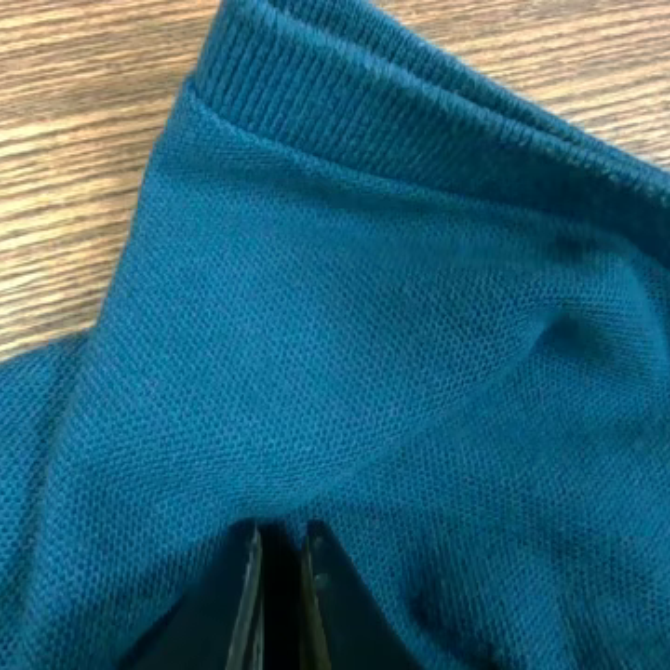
Q1. In the wrist view, how should the gripper be shifted to sit in line with the blue fabric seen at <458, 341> (centimetres)? Number only. Use signs: + is left and up.
A1. [-3.0, 2.7]

Q2. How far forward is the blue fabric, measured from the fingertips along where the gripper points (centimetres)? Number only.
A2. 2.0

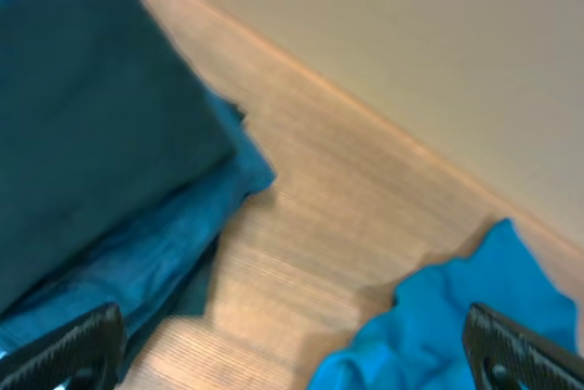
Q3. In the wrist view, how should the gripper be shifted to sit in line with the blue fabric seen at <402, 353> (centimetres)? Number only. Count left and up as positive.
A3. [-11.4, -24.4]

Q4. How far forward is the blue fabric seen at <402, 353>, measured from the fingertips along where the gripper points (centimetres)? Number only.
A4. 19.1

